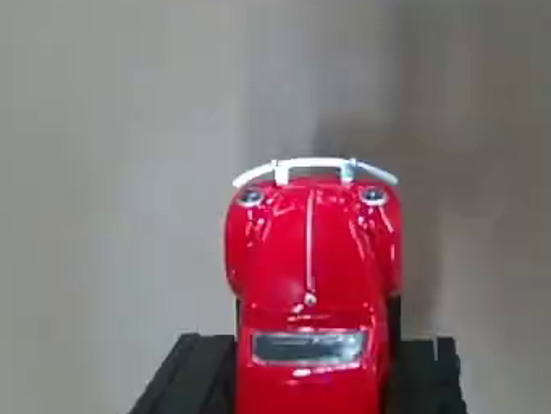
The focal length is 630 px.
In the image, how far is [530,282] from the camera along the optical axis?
0.762ft

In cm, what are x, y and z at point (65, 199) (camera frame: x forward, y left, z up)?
(25.9, 8.2, 0.3)

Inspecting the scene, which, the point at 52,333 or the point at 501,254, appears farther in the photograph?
the point at 52,333

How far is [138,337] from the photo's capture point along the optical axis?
26.6 centimetres

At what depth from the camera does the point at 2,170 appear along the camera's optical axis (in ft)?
0.86

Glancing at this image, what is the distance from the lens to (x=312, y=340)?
0.13 meters

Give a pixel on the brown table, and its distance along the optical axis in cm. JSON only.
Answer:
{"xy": [26, 15], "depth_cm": 24.7}

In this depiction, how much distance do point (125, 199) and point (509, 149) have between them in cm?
15.0

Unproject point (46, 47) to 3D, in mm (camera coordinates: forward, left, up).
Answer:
(249, 87, 62)

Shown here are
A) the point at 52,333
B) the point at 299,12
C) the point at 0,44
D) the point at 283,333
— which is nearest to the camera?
the point at 283,333

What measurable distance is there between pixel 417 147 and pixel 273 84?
0.06m

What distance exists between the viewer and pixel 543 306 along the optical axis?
233 mm

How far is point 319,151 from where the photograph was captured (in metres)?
0.24

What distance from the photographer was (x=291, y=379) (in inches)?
5.13

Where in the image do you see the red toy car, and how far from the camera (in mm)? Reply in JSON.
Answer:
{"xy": [311, 308], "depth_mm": 133}

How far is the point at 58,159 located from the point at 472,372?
18.3cm

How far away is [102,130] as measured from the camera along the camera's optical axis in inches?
9.88

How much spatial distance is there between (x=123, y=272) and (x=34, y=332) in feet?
0.16
